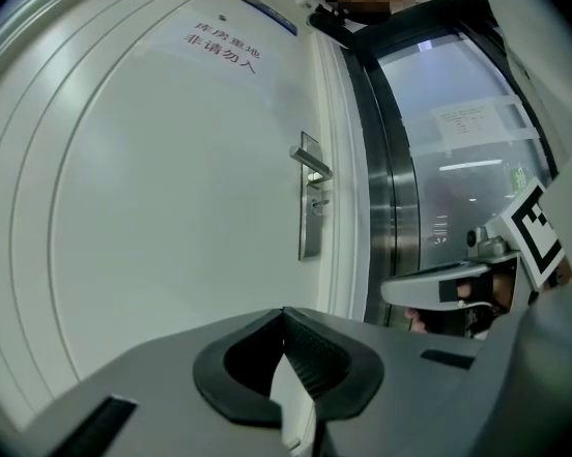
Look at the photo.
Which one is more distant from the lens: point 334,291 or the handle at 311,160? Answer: point 334,291
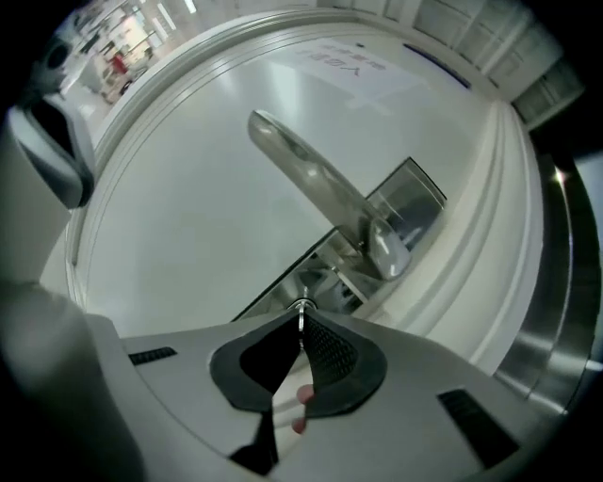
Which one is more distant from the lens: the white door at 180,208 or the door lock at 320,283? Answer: white door
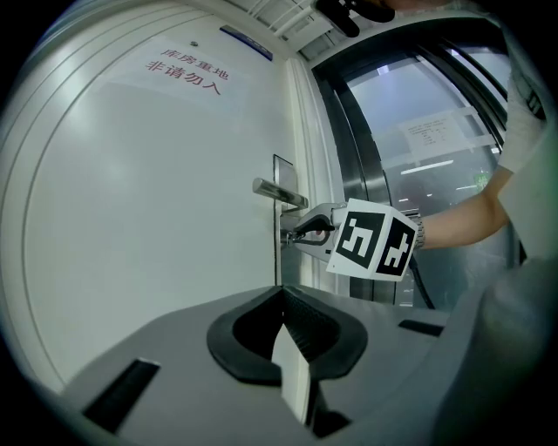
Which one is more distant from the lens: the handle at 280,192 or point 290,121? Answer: point 290,121
